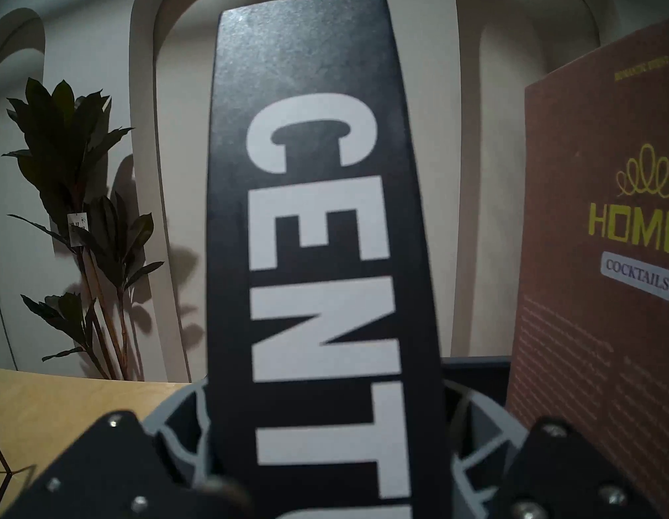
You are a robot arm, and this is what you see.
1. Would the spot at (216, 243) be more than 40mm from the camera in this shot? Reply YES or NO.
YES
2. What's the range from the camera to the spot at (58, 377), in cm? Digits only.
48.9
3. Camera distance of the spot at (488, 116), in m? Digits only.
1.351
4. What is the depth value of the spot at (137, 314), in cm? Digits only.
136.0
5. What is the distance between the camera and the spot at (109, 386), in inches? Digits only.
18.6
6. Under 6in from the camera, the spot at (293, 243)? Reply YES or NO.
YES
